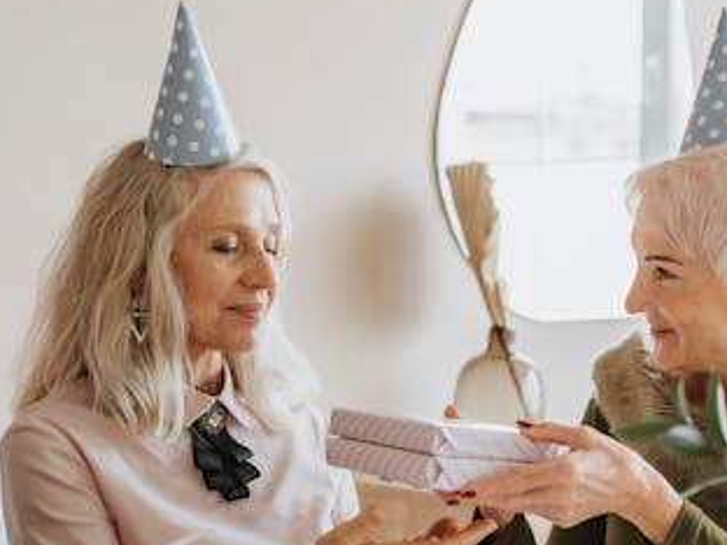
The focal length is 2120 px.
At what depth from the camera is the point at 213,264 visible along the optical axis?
250cm

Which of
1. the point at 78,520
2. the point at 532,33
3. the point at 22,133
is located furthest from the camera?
the point at 532,33

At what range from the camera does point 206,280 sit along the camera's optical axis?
250cm

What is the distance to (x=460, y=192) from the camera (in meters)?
3.83

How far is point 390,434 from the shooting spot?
7.08ft

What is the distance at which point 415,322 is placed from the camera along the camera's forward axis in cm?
382

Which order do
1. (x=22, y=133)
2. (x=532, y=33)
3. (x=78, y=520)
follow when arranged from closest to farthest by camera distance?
(x=78, y=520) → (x=22, y=133) → (x=532, y=33)

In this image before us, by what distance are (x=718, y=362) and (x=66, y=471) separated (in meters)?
0.77

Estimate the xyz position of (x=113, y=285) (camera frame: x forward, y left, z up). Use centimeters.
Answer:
(248, 29, -1)

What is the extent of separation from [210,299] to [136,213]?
14cm

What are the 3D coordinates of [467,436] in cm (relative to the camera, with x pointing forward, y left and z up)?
(213, -10, -17)

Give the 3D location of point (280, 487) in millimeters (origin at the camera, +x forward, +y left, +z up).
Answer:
(2504, 98, -254)

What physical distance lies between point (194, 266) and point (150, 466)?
249 millimetres

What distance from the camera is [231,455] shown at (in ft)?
8.08

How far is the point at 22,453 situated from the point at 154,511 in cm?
16

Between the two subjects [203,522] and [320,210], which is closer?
[203,522]

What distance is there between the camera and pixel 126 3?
3.43 metres

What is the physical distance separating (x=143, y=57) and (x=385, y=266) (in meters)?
0.62

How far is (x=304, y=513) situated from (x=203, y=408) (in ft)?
0.57

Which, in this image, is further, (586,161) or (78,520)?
(586,161)

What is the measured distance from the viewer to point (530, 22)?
13.1 ft

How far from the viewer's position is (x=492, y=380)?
3.77m

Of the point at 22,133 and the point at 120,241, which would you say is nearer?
the point at 120,241
